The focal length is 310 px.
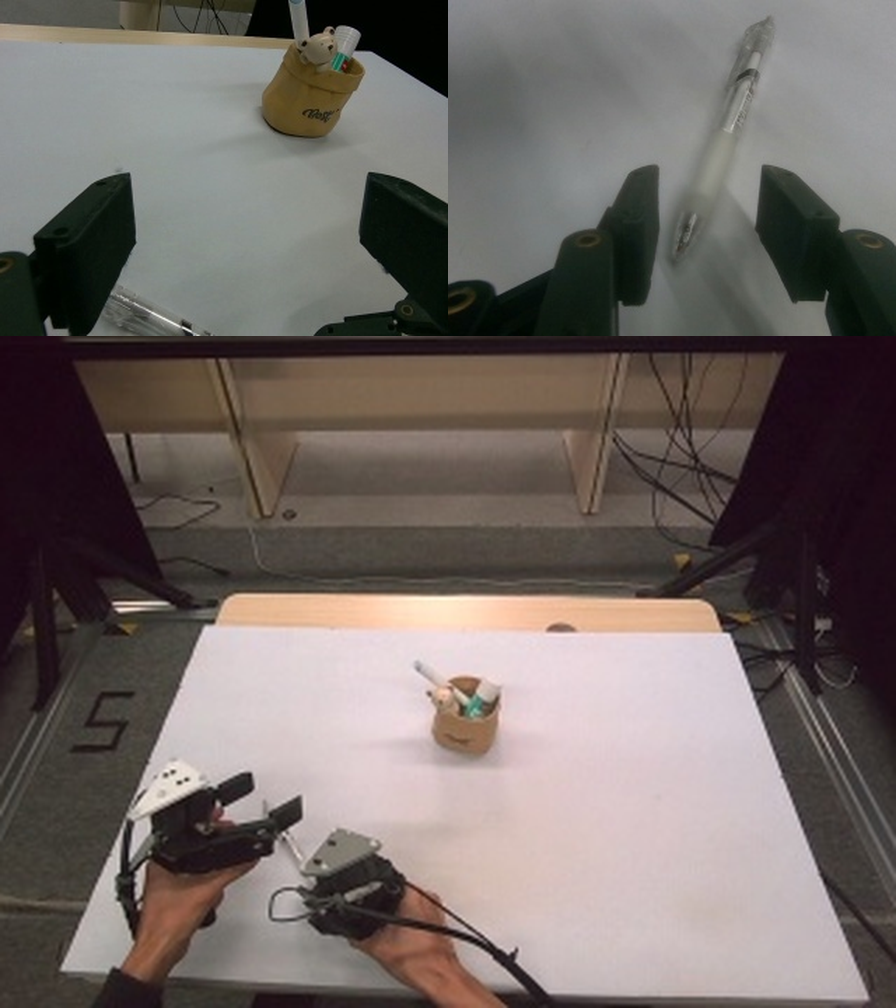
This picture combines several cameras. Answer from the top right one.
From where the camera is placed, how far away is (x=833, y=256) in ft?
0.21

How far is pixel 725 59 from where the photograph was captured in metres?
0.16

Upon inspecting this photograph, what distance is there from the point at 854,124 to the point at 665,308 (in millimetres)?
117

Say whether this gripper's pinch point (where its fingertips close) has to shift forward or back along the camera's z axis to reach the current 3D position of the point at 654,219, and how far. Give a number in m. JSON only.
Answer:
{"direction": "back", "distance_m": 0.027}

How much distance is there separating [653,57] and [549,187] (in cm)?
8.7

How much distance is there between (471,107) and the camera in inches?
5.70

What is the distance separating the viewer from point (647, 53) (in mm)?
166

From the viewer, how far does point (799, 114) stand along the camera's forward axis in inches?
5.61

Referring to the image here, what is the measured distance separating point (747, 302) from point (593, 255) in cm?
6.1

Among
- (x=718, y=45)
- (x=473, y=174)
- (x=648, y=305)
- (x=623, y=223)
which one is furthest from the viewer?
(x=718, y=45)

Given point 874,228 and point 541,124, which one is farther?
point 541,124

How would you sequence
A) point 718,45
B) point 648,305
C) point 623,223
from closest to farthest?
point 623,223 < point 648,305 < point 718,45

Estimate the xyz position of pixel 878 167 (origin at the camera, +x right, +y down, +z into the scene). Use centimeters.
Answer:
(8.8, 0.0, 12.6)

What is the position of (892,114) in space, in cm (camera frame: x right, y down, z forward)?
(10.7, -2.6, 14.3)

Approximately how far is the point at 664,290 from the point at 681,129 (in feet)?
0.23

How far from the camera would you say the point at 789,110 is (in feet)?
0.47

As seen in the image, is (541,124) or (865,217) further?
(541,124)

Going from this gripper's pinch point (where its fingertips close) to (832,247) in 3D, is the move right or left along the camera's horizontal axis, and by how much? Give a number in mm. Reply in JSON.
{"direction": "right", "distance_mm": 23}

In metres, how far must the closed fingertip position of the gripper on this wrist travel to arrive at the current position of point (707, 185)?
0.003

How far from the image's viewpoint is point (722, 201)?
0.12 meters

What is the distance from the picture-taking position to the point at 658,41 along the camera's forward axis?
6.75 inches

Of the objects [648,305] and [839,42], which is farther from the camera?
[839,42]

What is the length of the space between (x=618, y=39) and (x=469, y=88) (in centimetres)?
7.9

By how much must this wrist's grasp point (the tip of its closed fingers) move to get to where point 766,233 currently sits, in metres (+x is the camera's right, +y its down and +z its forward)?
(0.017, 0.013, -0.019)

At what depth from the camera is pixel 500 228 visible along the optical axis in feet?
0.37

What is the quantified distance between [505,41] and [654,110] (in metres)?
0.10

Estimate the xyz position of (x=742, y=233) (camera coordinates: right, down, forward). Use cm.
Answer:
(2.6, 2.4, 11.1)
